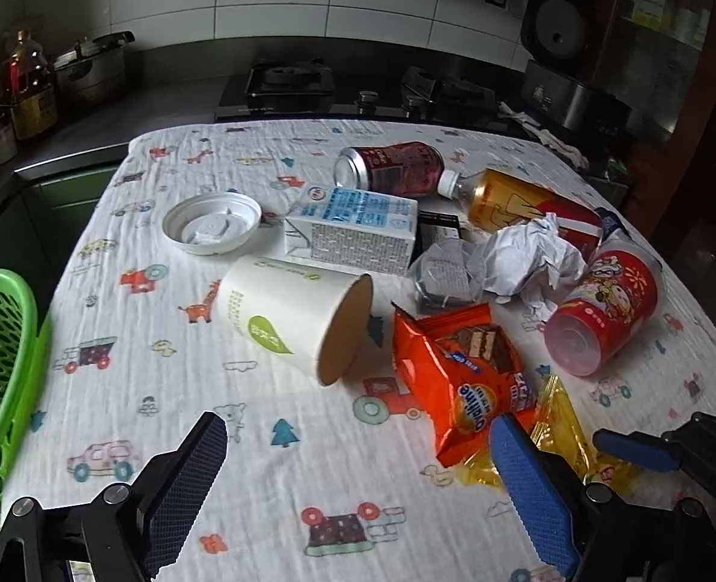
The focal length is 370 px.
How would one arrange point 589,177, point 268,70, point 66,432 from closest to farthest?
point 66,432 < point 268,70 < point 589,177

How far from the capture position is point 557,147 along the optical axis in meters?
0.76

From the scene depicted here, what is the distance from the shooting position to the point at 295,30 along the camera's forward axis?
88.4cm

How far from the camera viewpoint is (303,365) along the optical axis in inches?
7.91

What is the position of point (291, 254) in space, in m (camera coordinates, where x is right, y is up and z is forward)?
(-0.058, 0.032, 0.319)

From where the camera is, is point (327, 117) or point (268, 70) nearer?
point (327, 117)

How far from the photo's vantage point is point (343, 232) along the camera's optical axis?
0.962 feet

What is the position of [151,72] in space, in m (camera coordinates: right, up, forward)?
(-0.606, 0.661, 0.833)

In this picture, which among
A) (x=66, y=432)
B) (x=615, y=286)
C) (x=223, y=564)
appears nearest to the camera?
(x=223, y=564)

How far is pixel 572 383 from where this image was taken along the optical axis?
25.4cm

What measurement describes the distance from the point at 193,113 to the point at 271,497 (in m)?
0.72

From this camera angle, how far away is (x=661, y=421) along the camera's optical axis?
0.759 feet

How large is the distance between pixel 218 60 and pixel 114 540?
1160 millimetres

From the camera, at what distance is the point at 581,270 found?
254 millimetres

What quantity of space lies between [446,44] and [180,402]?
124.2 cm

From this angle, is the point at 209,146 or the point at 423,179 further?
the point at 209,146

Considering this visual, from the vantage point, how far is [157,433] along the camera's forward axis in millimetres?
190

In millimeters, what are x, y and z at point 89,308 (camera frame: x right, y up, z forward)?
(-223, -10, 249)

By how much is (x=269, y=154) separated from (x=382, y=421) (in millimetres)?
391

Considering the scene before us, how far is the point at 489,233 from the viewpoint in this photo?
0.39 metres

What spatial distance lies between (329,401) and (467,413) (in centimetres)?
8.5

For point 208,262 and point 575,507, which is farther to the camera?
point 208,262

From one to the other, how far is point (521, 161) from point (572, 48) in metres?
0.73
